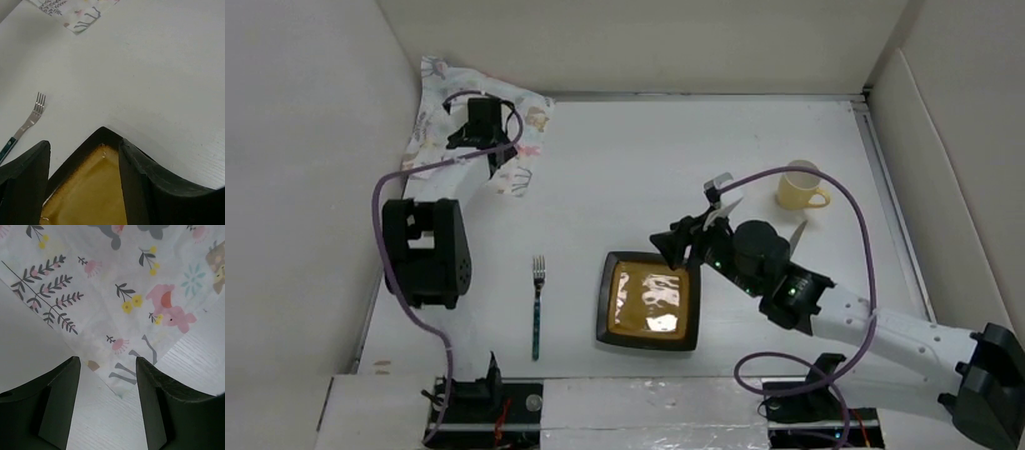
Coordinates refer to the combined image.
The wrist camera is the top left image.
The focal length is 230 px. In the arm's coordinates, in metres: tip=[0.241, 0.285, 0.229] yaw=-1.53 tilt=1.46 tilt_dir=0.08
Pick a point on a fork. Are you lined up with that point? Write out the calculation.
Fork: at (21, 131)
Where the gripper would land if lowered vertically: (139, 205)
Gap right in the picture ~ -0.206 m
Gap up in the picture ~ 0.148 m
Picture right, in the arm's axes = (cos(yaw), sin(yaw)) = (cos(-1.53), sin(-1.53)) = (0.041, -0.999)
Picture up, in the arm's axes = (-sin(yaw), cos(yaw)) = (0.999, 0.041)
Move = gap right * picture right + gap up * picture up = -0.206 * (0.041, -0.999) + 0.148 * (0.999, 0.041) = (0.139, 0.212) m
New position = tip + move = (0.241, 0.285) + (0.139, 0.212) = (0.380, 0.497) m
Length of the move = sqrt(0.139**2 + 0.212**2) = 0.254 m
Lined up (within 0.02 m)? 0.254 >= 0.02, so no
